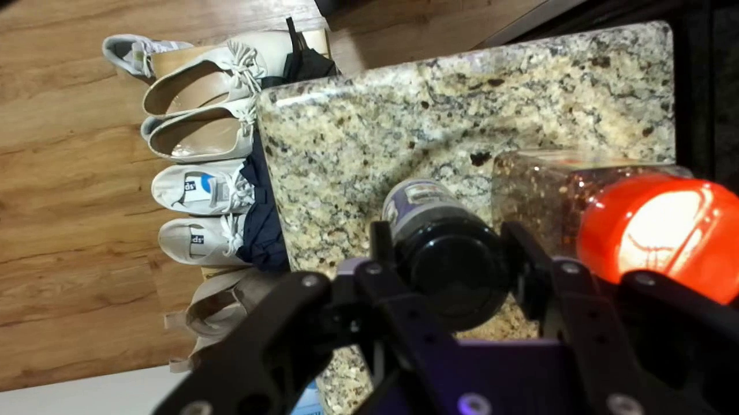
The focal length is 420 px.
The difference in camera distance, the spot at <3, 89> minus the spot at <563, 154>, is 83 cm.
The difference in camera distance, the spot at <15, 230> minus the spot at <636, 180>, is 98 cm.
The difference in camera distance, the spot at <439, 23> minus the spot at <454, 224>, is 92 cm.
